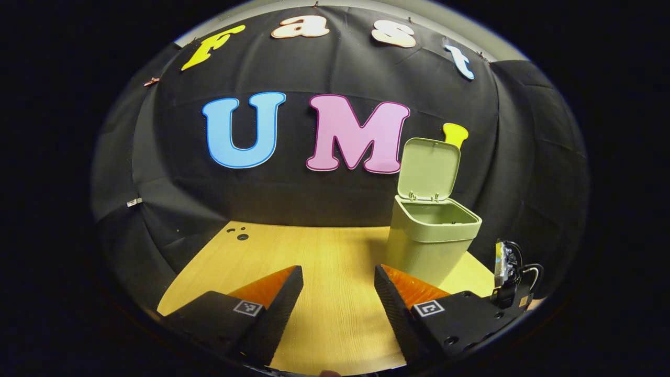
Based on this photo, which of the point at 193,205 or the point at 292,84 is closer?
the point at 292,84

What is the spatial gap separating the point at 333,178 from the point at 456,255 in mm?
499

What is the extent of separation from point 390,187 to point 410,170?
0.22m

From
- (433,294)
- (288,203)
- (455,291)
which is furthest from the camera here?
(288,203)

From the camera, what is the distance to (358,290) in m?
0.41

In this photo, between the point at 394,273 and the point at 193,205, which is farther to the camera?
the point at 193,205

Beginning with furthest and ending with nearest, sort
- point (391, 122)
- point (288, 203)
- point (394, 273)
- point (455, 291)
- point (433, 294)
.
1. point (288, 203)
2. point (391, 122)
3. point (455, 291)
4. point (394, 273)
5. point (433, 294)

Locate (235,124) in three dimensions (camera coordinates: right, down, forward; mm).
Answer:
(-352, -278, 466)

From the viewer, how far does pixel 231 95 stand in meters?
0.41

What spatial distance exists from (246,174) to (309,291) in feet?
1.70

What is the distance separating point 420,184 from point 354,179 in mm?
253

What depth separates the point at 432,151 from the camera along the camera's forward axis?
0.41m

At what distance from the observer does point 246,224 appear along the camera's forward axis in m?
0.74

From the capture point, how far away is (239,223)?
0.74 metres

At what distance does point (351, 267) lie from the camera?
51.7 cm

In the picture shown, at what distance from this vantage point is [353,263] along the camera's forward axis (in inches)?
21.15

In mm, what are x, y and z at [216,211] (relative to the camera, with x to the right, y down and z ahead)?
(-571, 97, 660)

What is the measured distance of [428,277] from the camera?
13.89 inches

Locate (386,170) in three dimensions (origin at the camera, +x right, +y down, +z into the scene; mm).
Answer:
(191, -101, 606)

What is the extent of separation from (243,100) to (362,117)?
425 millimetres

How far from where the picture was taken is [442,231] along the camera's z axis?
0.29m

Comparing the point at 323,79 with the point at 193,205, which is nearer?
the point at 323,79

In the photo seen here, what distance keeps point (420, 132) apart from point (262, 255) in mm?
801
